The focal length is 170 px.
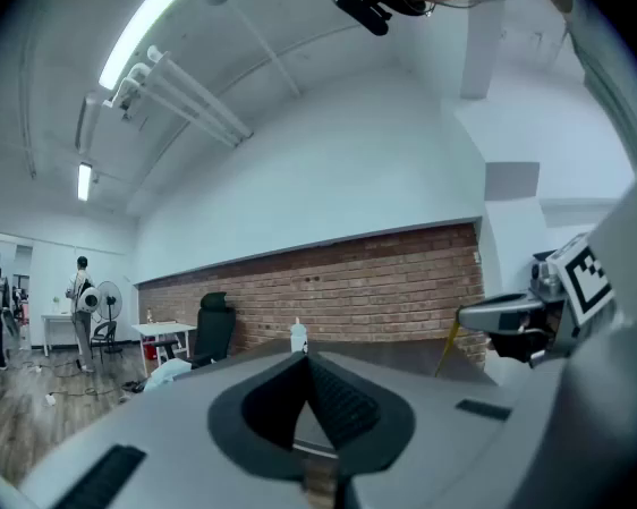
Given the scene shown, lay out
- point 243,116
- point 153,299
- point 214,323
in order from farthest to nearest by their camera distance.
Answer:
point 153,299
point 243,116
point 214,323

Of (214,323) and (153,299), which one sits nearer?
(214,323)

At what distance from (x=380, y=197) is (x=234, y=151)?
1714mm

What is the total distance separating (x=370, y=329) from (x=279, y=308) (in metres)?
0.688

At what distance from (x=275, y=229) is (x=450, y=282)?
1209mm

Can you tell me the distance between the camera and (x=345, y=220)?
105.0 centimetres

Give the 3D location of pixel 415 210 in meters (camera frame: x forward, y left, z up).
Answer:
(0.906, -0.552, 0.257)

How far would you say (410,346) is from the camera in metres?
0.812

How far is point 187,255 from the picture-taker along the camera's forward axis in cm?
169.5

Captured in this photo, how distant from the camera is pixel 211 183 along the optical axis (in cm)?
173.1

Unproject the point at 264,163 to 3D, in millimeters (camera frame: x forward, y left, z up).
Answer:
(1427, 477, 833)

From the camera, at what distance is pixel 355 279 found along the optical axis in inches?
43.26

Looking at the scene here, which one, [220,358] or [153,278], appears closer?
[220,358]

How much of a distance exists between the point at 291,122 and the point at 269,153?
380 millimetres

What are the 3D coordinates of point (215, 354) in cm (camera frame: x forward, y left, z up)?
(112.4, 83.7, -81.2)

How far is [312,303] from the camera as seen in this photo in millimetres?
1176

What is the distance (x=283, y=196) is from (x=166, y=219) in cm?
235.1

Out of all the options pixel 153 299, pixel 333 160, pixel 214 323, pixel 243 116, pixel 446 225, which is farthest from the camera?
pixel 153 299

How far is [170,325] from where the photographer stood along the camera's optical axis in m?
1.550

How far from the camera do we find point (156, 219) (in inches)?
93.46

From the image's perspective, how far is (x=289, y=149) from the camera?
53.06 inches

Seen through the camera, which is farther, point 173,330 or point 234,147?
point 234,147

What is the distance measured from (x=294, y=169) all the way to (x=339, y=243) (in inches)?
27.11
